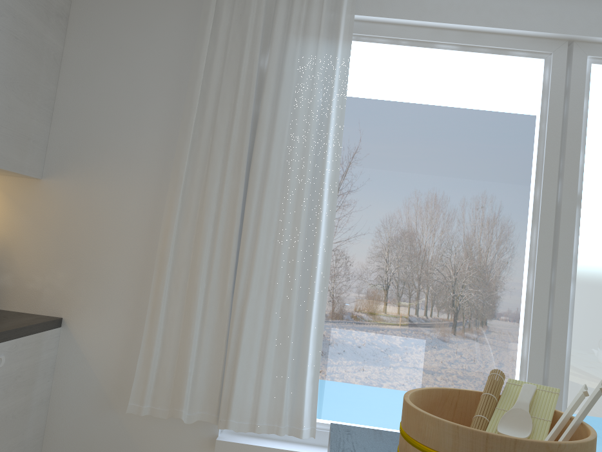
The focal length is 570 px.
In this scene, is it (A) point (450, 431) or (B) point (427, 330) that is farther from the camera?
(B) point (427, 330)

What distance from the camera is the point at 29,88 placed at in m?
2.39

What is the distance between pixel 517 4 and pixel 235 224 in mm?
1599

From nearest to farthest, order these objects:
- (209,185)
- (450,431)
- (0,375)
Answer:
(450,431) < (0,375) < (209,185)

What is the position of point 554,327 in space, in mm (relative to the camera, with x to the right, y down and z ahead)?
(1097, 436, 2495)

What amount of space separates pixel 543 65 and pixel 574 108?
25cm

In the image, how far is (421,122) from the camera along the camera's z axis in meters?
2.61

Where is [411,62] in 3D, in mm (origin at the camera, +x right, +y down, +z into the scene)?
(516, -764, 2624)

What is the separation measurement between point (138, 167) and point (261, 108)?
2.04 feet

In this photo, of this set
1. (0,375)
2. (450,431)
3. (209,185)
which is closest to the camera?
(450,431)

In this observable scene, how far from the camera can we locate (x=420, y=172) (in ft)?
8.52

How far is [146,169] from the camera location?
2.57 m

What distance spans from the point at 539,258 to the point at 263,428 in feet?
4.55

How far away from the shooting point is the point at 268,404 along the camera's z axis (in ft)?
7.79

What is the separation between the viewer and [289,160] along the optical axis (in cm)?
245

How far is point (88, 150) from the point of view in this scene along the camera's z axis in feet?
8.50

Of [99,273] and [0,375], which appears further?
[99,273]

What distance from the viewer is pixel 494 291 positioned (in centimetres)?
255

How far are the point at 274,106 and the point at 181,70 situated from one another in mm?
482

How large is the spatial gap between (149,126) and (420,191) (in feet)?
4.16

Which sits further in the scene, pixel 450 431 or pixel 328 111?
pixel 328 111

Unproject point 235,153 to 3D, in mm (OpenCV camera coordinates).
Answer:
(-286, -317, 2485)

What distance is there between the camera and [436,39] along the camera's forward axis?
2.59 metres
